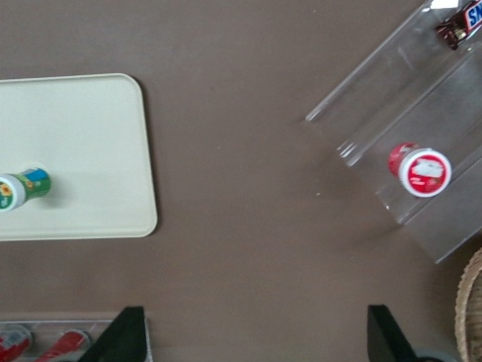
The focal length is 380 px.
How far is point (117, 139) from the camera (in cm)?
60.7
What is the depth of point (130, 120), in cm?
59.9
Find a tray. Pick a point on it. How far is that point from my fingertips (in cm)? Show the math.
Where the fingertips would meet: pixel (258, 308), depth ≈ 15.5 cm
Tray: pixel (80, 128), depth ≈ 60.5 cm
Ahead = object depth - fingertip depth = 60.5 - 15.5 = 45.0 cm
Right of the fingertips ≈ -31.3 cm
Down from the fingertips ≈ -13.3 cm
Total distance = sqrt(ahead^2 + right^2 + down^2) = sqrt(45.0^2 + (-31.3)^2 + (-13.3)^2) = 56.4 cm
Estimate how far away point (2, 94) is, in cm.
59.9
